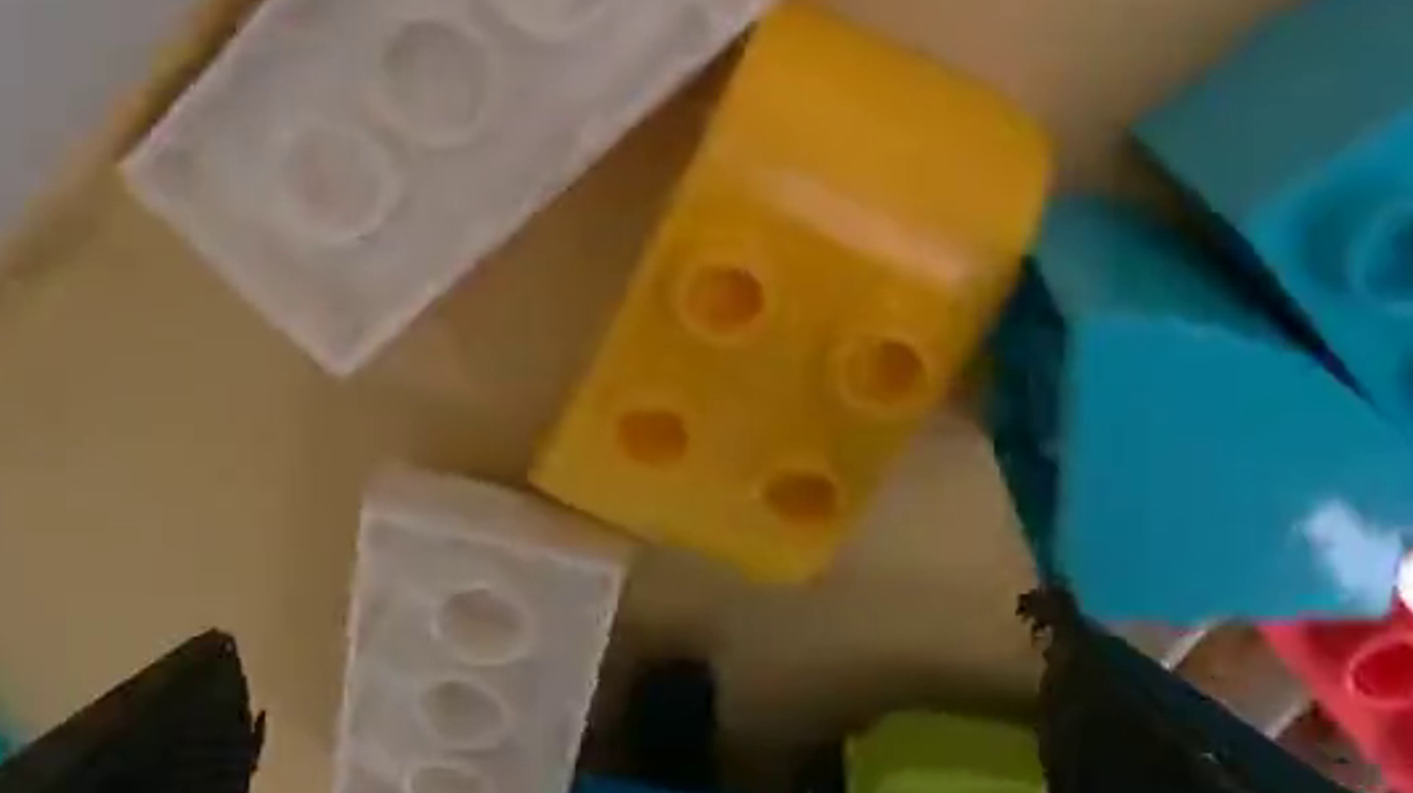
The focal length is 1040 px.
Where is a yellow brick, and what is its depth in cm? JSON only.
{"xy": [825, 271], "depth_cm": 9.7}
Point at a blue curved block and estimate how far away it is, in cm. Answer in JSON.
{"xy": [1196, 476], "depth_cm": 8.8}
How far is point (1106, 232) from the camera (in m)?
0.099
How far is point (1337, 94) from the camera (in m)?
0.084
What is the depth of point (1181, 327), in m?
0.082
